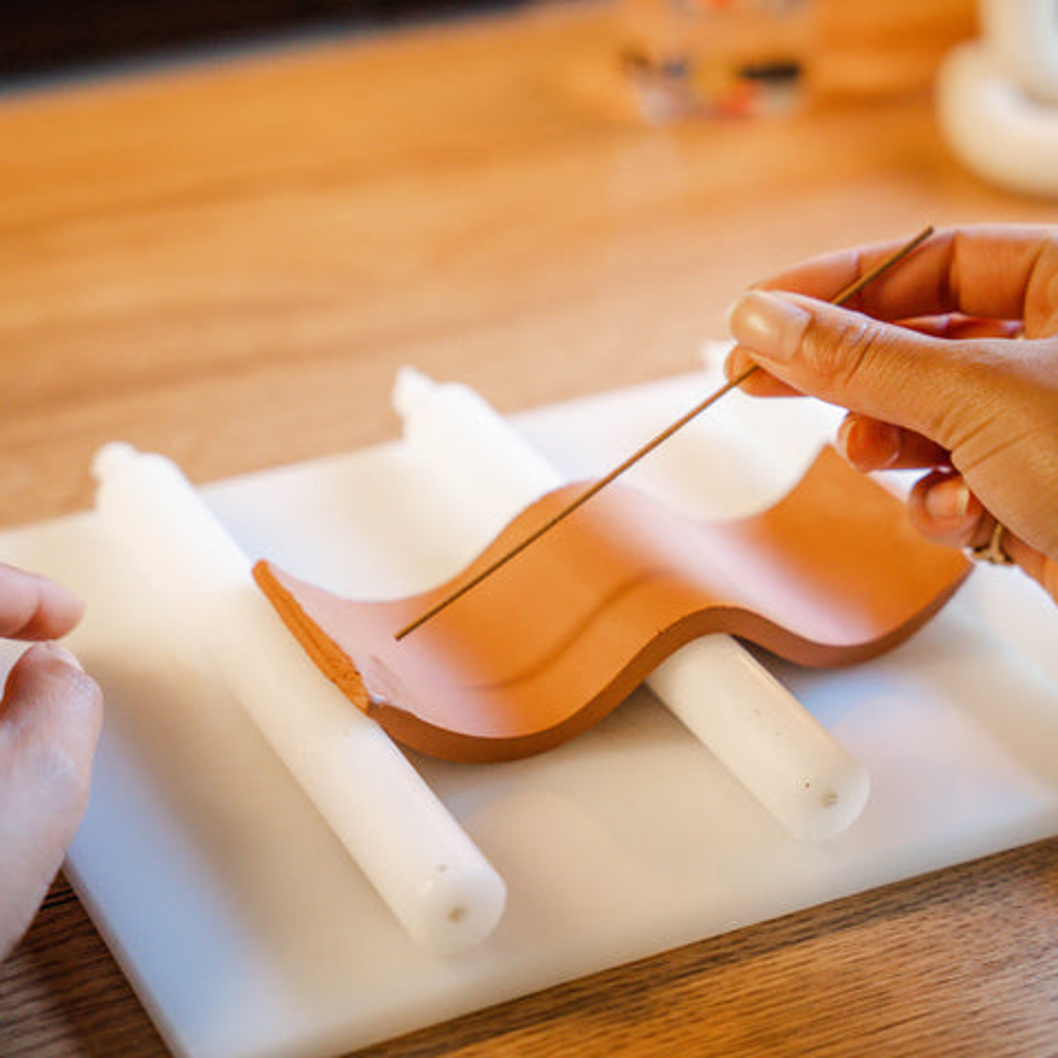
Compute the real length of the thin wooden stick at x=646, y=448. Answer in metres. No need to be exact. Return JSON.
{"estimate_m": 0.15}

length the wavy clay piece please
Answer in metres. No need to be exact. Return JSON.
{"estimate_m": 0.15}

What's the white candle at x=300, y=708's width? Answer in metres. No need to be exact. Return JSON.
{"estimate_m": 0.02}

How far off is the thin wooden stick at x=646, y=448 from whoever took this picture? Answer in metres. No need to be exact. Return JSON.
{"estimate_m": 0.55}

